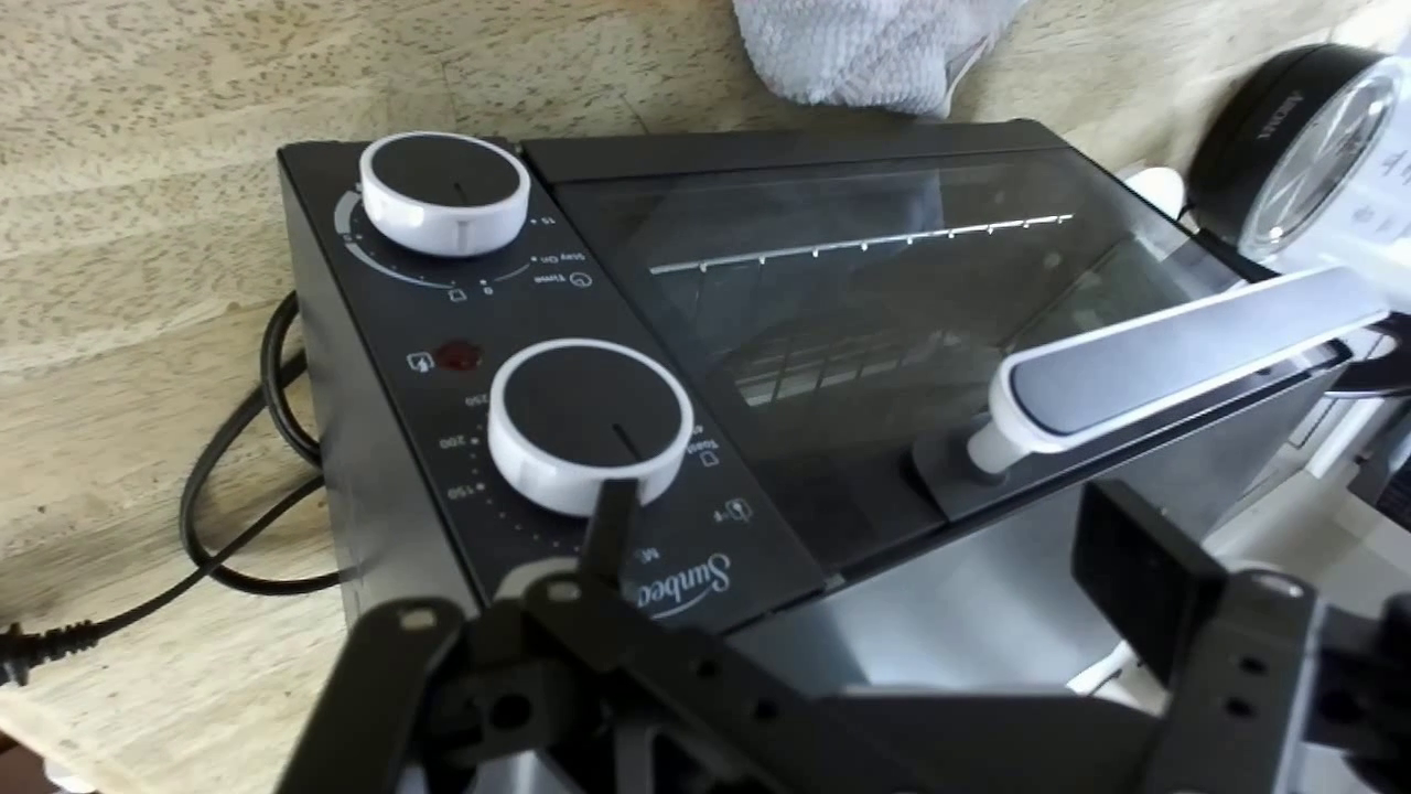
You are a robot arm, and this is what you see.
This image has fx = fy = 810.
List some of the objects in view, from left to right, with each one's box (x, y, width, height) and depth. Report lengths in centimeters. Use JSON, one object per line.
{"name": "black power cord", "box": [0, 292, 341, 394], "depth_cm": 28.2}
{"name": "black toaster oven", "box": [279, 121, 1106, 573], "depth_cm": 22.5}
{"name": "white cloth", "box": [734, 0, 292, 117], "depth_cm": 34.3}
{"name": "black and white kettle", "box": [1188, 44, 223, 353], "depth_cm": 55.4}

